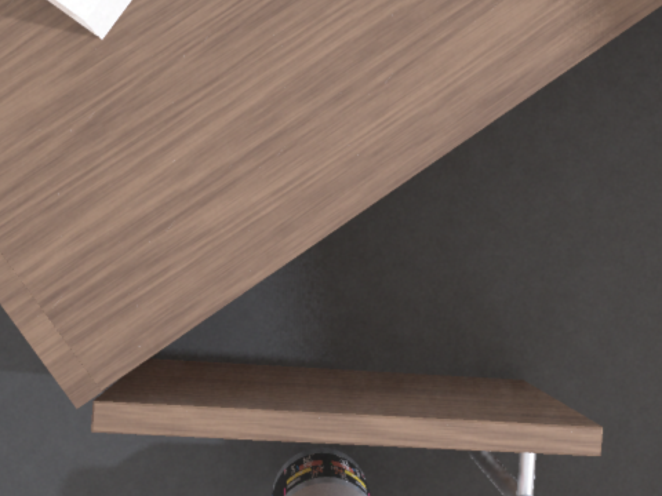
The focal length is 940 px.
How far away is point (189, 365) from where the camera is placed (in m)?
0.556

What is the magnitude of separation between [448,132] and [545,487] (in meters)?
0.274

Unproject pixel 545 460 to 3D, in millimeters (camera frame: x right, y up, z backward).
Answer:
(137, -136, -591)

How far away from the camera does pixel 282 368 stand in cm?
56.9

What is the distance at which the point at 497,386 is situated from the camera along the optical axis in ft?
1.803

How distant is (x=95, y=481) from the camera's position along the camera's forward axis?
0.578 metres

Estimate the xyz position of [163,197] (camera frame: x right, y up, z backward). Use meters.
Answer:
(-0.075, 0.022, -0.425)

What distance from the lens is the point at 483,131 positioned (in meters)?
0.587

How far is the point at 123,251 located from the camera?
0.424m

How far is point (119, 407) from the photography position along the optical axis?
42.5 centimetres

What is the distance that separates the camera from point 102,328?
42.4 centimetres

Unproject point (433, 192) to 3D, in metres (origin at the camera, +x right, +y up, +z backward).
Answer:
(0.065, 0.035, -0.586)

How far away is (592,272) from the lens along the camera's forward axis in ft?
1.939
